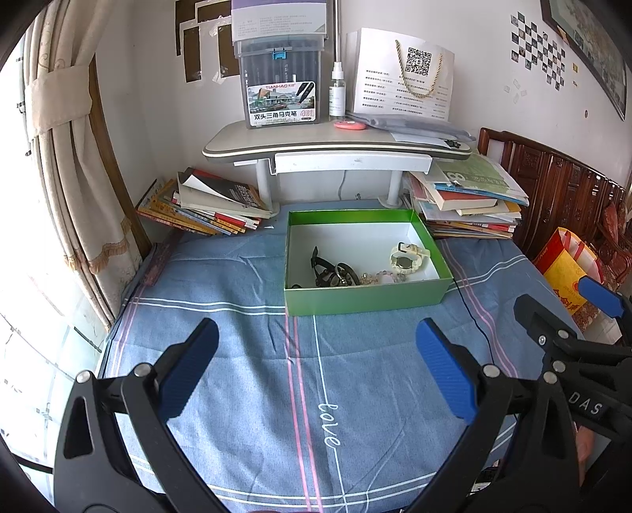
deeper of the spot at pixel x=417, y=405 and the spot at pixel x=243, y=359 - the spot at pixel x=243, y=359
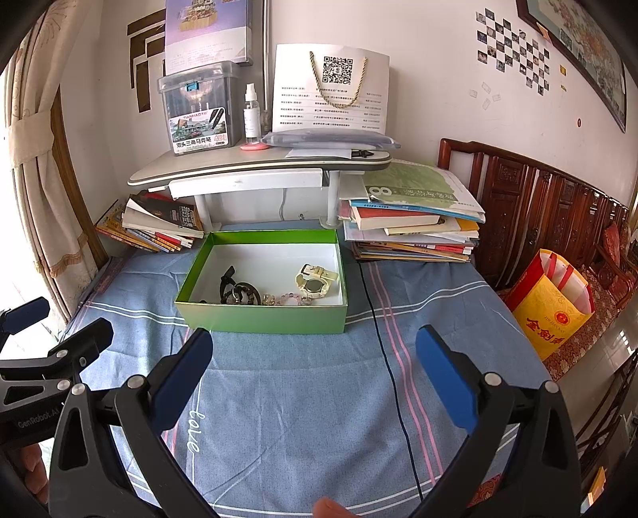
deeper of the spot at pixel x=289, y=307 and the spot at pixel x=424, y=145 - the spot at pixel x=424, y=145
